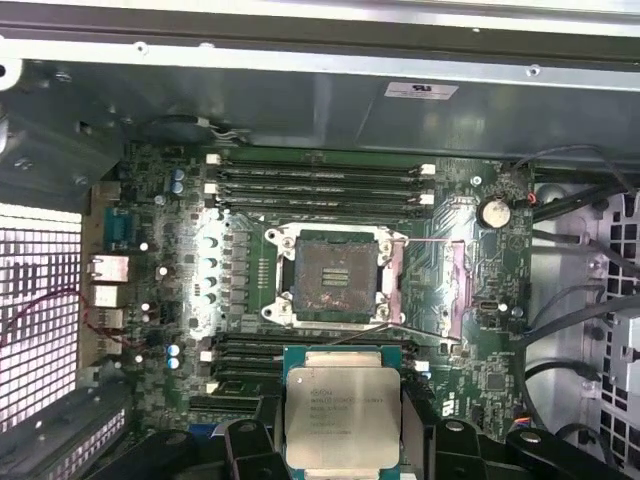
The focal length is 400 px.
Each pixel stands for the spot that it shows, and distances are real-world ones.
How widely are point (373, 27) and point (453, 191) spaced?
0.175m

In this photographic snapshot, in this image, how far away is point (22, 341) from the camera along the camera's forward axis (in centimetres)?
20.1

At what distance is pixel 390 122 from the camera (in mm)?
225

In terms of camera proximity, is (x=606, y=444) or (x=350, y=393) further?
(x=606, y=444)

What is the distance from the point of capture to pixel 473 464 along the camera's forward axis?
0.091m

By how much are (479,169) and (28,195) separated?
0.283 m

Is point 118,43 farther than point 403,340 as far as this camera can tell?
No

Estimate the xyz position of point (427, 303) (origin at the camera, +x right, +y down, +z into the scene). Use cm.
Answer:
(7.9, 4.3, 29.0)

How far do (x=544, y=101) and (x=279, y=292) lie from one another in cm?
19.7

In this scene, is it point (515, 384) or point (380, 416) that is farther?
point (515, 384)

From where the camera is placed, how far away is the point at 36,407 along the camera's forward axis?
214 millimetres

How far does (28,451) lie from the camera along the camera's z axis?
19.7 centimetres

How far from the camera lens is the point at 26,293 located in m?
0.203

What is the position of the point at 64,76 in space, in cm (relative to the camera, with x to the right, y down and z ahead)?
(-11.2, -7.4, 17.2)

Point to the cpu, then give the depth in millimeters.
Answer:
(342, 418), 142 millimeters

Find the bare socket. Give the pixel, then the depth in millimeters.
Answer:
[335,275], 286 millimeters

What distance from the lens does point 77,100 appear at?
18.9 centimetres

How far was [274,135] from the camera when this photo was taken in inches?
10.48

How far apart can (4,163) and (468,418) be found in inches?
12.56
